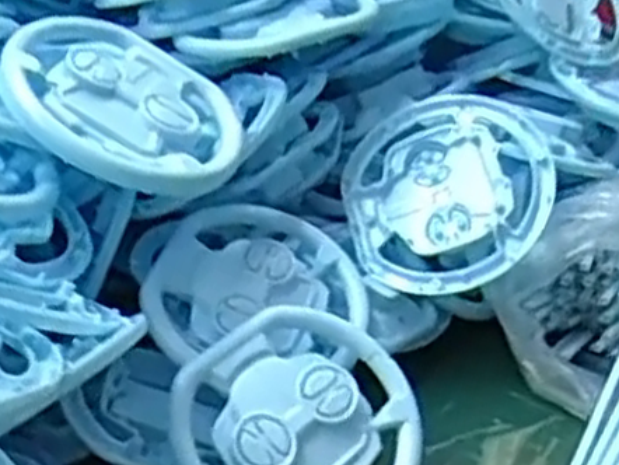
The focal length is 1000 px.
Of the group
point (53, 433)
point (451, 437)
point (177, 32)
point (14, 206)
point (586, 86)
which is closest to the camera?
point (14, 206)

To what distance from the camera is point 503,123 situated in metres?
0.507

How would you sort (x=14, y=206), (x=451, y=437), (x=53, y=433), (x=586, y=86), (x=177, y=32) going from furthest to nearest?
1. (x=586, y=86)
2. (x=177, y=32)
3. (x=451, y=437)
4. (x=53, y=433)
5. (x=14, y=206)

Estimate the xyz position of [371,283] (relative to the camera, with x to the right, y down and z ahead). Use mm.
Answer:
(30, 25, 490)

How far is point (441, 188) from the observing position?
0.504m

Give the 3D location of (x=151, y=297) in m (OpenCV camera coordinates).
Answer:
(-0.069, 0.029, 0.436)

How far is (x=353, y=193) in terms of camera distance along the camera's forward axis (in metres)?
0.516

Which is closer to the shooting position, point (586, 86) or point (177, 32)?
point (177, 32)

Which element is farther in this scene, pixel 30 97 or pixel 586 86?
pixel 586 86

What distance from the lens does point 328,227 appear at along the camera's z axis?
0.532 metres

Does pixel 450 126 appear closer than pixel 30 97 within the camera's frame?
No

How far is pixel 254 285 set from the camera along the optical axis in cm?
45.1

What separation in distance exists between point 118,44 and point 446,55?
0.253m

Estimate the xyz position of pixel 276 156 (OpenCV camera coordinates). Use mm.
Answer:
(-17, -38, 502)

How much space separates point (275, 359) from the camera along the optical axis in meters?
0.423

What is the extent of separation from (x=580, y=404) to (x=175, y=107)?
9.14 inches

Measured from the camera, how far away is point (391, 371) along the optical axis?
43.1 centimetres

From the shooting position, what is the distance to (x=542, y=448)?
17.94 inches

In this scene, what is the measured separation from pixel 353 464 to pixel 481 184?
157 millimetres

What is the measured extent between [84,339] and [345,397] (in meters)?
0.121

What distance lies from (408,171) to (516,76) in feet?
0.479

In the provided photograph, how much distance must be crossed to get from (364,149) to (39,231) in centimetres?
19.2

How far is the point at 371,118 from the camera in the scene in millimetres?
564
